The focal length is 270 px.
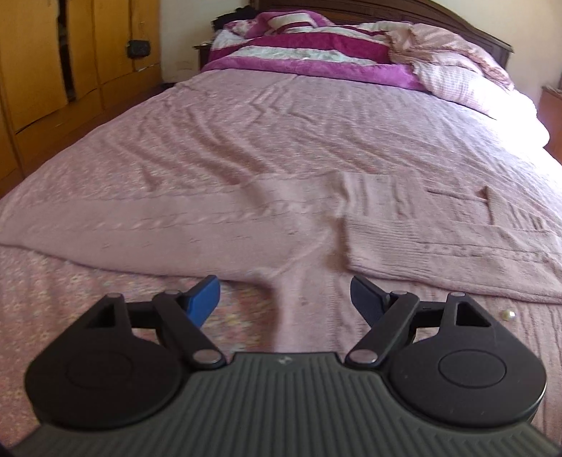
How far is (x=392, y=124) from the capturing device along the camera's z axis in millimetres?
580

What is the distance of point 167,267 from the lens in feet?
0.77

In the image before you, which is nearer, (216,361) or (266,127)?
(216,361)

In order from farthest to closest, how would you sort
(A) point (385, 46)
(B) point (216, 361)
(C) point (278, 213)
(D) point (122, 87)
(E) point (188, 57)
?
(E) point (188, 57) > (D) point (122, 87) > (A) point (385, 46) > (C) point (278, 213) > (B) point (216, 361)

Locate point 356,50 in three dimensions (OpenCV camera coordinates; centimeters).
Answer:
(44.1, -103.1, 126.6)

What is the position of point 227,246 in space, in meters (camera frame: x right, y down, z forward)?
(-0.052, 0.017, 0.260)

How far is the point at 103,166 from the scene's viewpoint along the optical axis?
0.38m

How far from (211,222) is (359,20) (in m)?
2.05

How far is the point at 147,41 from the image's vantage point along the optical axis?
1706 millimetres

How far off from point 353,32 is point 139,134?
1.54m

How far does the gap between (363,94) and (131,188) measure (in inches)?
31.98

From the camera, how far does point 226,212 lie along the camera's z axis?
300 mm

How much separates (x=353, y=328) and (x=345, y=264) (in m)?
0.07

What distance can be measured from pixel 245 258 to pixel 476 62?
1547 millimetres

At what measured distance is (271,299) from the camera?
217 mm

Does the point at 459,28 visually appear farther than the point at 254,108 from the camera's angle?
Yes

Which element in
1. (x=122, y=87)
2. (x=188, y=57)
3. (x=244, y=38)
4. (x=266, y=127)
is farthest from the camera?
(x=188, y=57)

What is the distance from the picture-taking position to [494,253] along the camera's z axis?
0.25 meters

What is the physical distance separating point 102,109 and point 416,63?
2.14 m

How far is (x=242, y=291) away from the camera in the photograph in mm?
223

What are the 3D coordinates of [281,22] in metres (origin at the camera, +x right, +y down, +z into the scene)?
(-0.005, -1.337, 1.372)

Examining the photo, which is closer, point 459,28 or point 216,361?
point 216,361

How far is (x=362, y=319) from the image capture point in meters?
0.20
